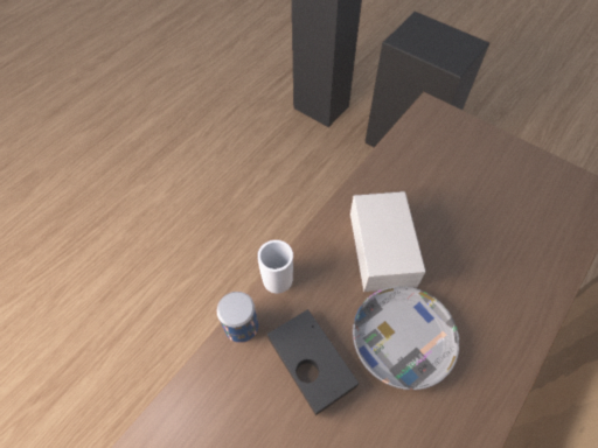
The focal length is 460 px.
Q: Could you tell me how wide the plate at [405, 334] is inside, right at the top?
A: 212 millimeters.
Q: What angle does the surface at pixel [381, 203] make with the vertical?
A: 90°.
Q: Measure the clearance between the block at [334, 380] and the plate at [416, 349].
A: 32 millimeters.
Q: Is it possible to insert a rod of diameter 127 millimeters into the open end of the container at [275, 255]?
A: No.
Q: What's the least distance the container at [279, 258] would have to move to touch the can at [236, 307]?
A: 61 millimeters.
